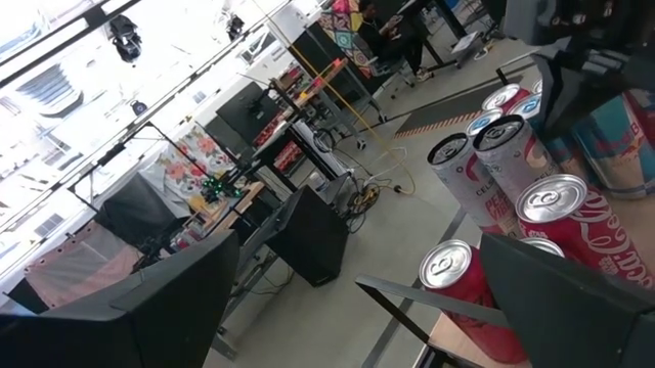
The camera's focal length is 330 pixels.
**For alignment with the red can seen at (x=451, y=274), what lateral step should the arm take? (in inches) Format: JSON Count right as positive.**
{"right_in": 3.8}

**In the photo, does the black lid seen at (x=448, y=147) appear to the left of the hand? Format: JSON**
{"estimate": false}

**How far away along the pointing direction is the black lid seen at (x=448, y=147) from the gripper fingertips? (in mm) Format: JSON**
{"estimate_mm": 291}

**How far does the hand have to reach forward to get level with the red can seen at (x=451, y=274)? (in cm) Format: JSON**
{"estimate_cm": 14.9}

